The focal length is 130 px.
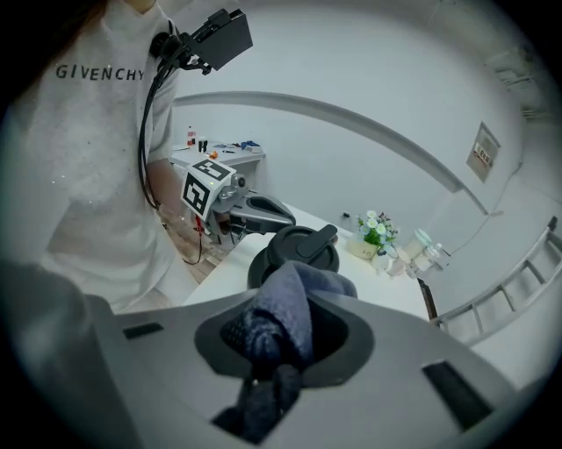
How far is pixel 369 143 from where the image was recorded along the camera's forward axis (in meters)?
1.11

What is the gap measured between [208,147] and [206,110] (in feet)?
3.31

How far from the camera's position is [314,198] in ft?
5.50

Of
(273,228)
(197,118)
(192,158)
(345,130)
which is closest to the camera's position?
(273,228)

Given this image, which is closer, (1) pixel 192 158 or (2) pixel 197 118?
(1) pixel 192 158

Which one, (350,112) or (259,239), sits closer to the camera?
(259,239)

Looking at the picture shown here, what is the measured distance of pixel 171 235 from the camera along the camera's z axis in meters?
1.20

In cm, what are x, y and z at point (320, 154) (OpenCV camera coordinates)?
(41.1, -77.4, 137.8)

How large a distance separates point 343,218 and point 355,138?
3.173 ft

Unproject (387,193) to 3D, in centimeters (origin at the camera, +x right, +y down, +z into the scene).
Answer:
(116.5, -33.6, 126.2)

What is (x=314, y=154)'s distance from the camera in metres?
1.41

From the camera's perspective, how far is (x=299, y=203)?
180.6 cm

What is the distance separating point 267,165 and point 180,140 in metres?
2.24

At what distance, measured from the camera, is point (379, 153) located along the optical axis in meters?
1.11

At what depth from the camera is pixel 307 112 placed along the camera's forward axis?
1.19 m

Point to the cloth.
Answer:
(285, 317)

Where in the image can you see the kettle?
[294,250]

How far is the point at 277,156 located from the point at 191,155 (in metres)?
0.99

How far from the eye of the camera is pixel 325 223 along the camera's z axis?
0.63m
